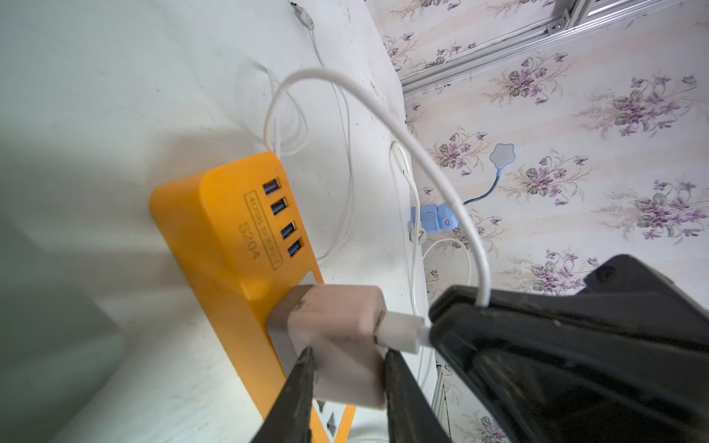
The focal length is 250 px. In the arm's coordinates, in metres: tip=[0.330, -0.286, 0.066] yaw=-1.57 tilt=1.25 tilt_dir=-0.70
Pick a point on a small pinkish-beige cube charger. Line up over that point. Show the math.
Small pinkish-beige cube charger: at (336, 325)
Spot straight below the gripper: (351, 359)
Offset right in the picture ≈ -0.015 m
Offset up in the picture ≈ 0.011 m
Picture right, in the arm's axes = (cos(yaw), sin(yaw)) = (cos(-1.57), sin(-1.57)) = (0.001, -1.000)
Picture up, in the arm's axes = (-sin(yaw), cos(yaw)) = (1.000, 0.001)
Move = offset right · picture right + offset up · picture up = -0.015 · (0.001, -1.000) + 0.011 · (1.000, 0.001) = (0.011, 0.015) m
Goal = tip + move = (0.330, -0.286) + (0.011, 0.015) = (0.341, -0.271) m
Length of the move = √(0.011² + 0.015²) = 0.019 m
Lined up to begin with (within 0.02 m)? 0.019 < 0.02, so yes
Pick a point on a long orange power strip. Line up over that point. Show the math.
Long orange power strip: at (229, 237)
Spot straight below the gripper: (351, 359)
Offset right in the picture ≈ -0.038 m
Offset up in the picture ≈ 0.039 m
Picture right, in the arm's axes = (cos(yaw), sin(yaw)) = (cos(-1.57), sin(-1.57)) = (0.001, -1.000)
Picture up, in the arm's axes = (-sin(yaw), cos(yaw)) = (1.000, 0.001)
Move = offset right · picture right + offset up · picture up = -0.038 · (0.001, -1.000) + 0.039 · (1.000, 0.001) = (0.039, 0.038) m
Goal = tip + move = (0.330, -0.286) + (0.039, 0.038) = (0.369, -0.248) m
Length of the move = √(0.039² + 0.038²) = 0.054 m
Lined up to begin with (within 0.02 m)? 0.054 ≥ 0.02, so no
